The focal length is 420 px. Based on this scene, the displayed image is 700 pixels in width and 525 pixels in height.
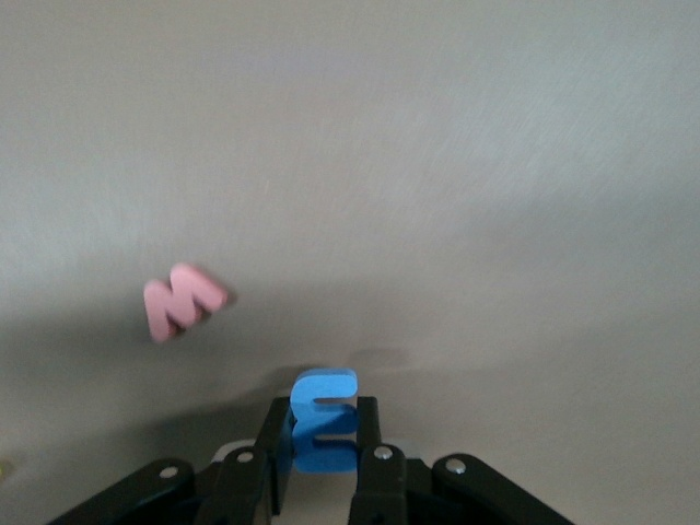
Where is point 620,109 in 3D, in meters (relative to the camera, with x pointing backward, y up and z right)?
(-0.180, 0.066, 0.115)

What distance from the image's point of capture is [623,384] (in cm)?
18.7

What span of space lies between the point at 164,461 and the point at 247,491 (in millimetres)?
29

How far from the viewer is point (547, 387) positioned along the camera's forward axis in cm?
18.8

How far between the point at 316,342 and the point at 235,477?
89 millimetres

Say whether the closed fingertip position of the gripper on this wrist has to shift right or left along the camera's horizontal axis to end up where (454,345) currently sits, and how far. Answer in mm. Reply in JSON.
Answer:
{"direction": "right", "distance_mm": 56}

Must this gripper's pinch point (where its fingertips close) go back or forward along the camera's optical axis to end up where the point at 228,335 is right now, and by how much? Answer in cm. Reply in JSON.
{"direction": "forward", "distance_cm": 3.0}

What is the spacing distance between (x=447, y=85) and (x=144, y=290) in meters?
0.161

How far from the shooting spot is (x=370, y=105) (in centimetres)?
18.4

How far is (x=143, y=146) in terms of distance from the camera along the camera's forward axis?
0.623 feet

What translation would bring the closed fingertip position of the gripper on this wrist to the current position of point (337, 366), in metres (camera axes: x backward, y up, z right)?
(-0.028, 0.013, 0.004)

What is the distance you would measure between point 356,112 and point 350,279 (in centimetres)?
7.4

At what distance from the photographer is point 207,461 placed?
198 mm

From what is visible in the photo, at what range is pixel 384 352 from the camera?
191mm

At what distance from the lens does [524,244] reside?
185 mm

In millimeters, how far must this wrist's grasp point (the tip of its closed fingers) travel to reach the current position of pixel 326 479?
51

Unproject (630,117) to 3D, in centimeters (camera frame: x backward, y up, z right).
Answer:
(-18.0, 6.3, 11.9)

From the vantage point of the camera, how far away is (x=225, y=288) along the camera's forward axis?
192 mm

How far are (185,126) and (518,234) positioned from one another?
6.12 inches

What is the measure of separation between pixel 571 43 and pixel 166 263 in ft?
0.663

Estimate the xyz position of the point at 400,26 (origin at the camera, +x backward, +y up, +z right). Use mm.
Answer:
(-182, 103, 21)

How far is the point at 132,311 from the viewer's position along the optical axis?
19.5 centimetres
